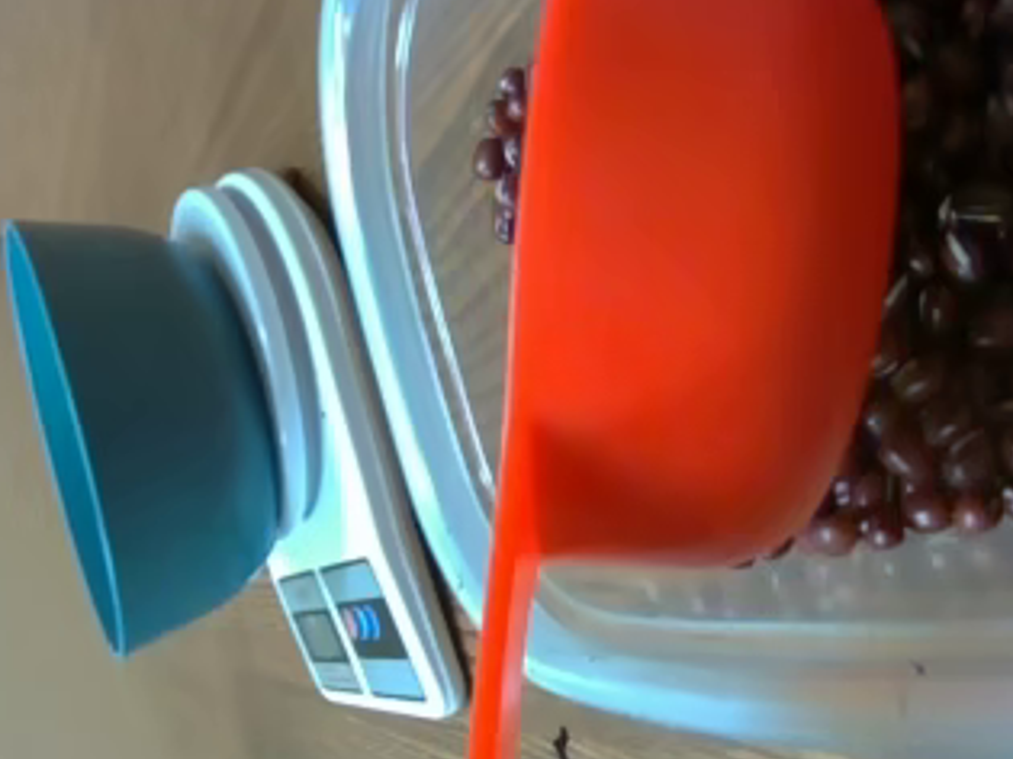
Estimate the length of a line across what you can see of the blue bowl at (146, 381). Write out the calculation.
Actual size: about 14.0 cm
Edge pixels: (100, 227), (209, 610)
Apparent size = sqrt((209 - 100)^2 + (610 - 227)^2) = 398 px
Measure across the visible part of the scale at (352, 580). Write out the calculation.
Actual size: about 21.3 cm
Edge pixels: (230, 174), (394, 713)
Apparent size = sqrt((394 - 230)^2 + (713 - 174)^2) = 563 px
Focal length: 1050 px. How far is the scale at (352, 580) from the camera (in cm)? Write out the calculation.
Distance = focal length * actual size / apparent size = 1050 * 21.3 / 563 = 39.7 cm
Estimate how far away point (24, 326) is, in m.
0.445
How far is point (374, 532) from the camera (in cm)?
35.7
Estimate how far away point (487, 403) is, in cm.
16.9
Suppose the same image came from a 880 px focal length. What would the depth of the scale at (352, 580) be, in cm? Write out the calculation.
Distance = focal length * actual size / apparent size = 880 * 21.3 / 563 = 33.3 cm
